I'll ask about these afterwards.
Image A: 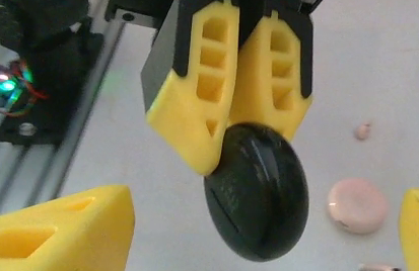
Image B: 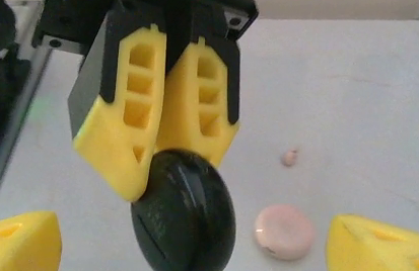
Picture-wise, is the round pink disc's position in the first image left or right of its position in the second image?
Right.

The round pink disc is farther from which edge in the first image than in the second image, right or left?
Left.

